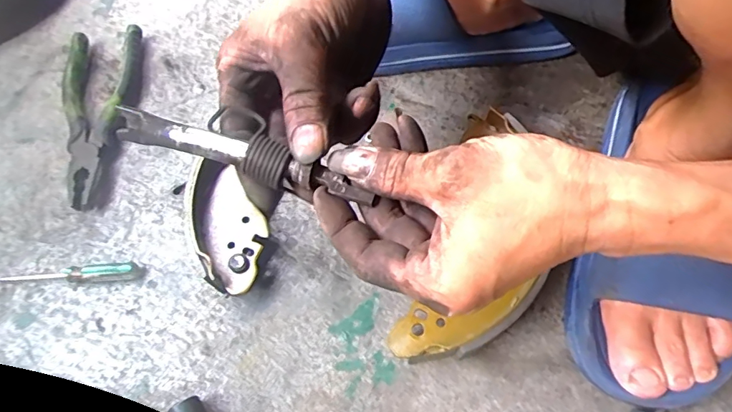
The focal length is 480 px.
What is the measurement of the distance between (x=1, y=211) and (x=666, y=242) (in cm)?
49.1

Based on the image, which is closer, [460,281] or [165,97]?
[460,281]

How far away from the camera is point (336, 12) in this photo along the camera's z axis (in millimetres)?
248

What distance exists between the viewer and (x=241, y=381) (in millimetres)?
346

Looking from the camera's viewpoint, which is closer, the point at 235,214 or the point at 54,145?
the point at 235,214

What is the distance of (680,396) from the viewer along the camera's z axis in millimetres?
297

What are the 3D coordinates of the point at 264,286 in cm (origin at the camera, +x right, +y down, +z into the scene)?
(-7.9, 6.4, 37.6)

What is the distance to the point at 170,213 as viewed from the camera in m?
0.408

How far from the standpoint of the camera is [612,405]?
1.072 feet

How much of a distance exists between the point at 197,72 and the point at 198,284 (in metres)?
0.215

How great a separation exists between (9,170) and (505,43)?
46.1 cm

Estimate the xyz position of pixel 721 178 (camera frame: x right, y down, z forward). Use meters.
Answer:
(0.146, -0.011, 0.192)

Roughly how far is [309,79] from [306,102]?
0.040 feet

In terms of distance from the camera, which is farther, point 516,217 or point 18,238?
point 18,238

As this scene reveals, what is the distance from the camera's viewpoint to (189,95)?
46.2 centimetres

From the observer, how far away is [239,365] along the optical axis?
1.151 ft

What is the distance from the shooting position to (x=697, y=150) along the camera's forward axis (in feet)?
0.914

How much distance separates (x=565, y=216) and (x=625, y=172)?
0.103ft

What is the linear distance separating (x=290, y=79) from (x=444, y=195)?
0.325 ft

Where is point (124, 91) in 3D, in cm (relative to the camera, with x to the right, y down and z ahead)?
(-22.0, -10.4, 44.6)

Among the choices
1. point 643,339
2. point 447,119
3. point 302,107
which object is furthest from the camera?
point 447,119

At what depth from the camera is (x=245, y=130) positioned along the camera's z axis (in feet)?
0.874

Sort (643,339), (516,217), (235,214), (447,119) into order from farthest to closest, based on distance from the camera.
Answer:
(447,119) → (235,214) → (643,339) → (516,217)
